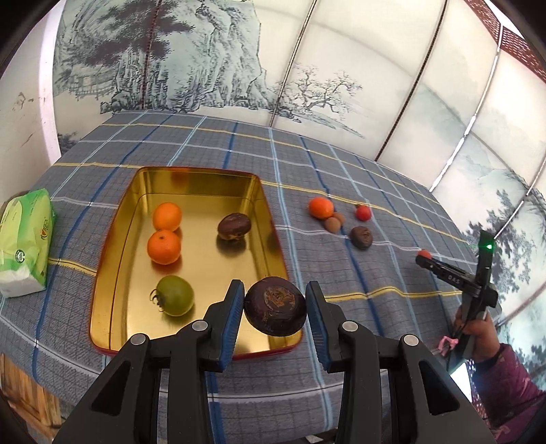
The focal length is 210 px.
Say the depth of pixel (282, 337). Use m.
Depth: 0.196 m.
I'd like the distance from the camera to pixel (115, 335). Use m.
0.139 m from the camera.
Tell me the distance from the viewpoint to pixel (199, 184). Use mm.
Looks like 288 mm.
